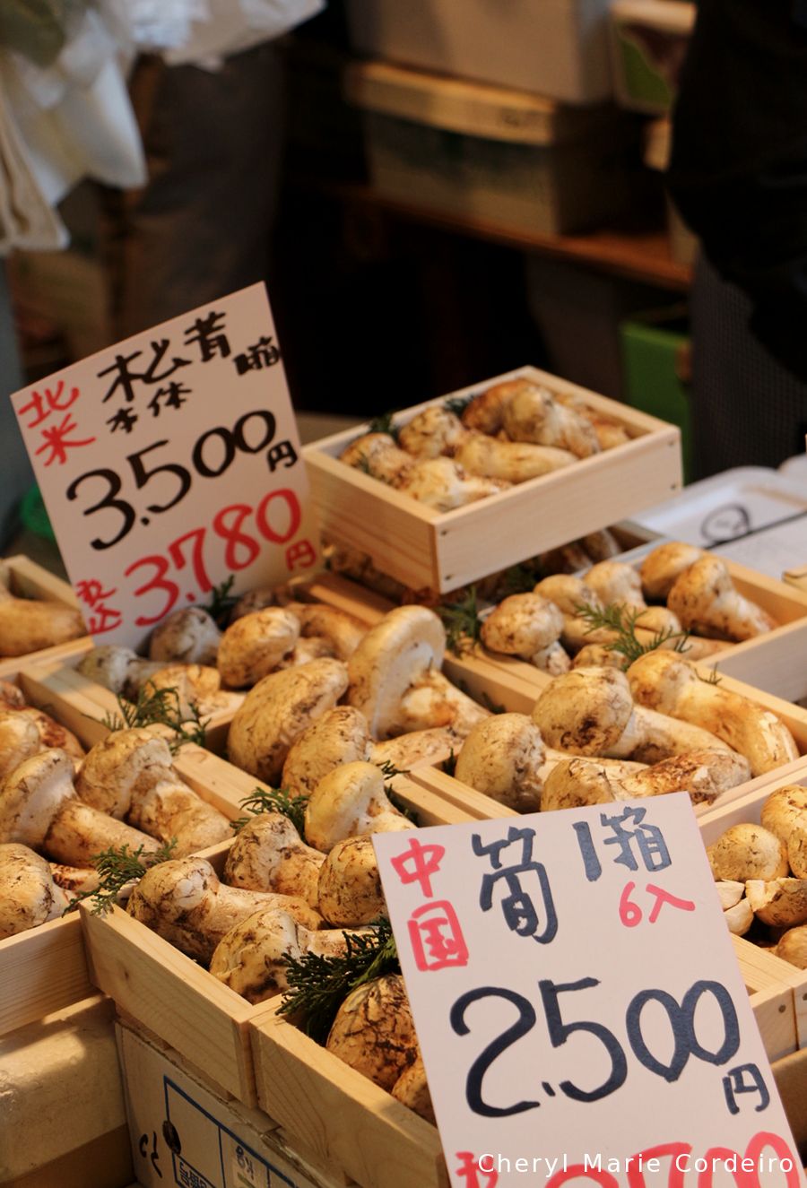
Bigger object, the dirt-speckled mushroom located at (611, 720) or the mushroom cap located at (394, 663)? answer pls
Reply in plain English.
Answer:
The dirt-speckled mushroom.
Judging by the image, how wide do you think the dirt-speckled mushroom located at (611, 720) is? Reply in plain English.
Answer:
I'd say 5 cm.
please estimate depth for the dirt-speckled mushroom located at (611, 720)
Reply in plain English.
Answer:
138 cm.
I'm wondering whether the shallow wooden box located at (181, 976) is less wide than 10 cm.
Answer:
No
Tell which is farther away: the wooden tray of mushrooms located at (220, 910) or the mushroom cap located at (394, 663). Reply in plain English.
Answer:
The farther one is the mushroom cap.
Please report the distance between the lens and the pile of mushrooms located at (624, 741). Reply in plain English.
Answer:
Its depth is about 140 cm.
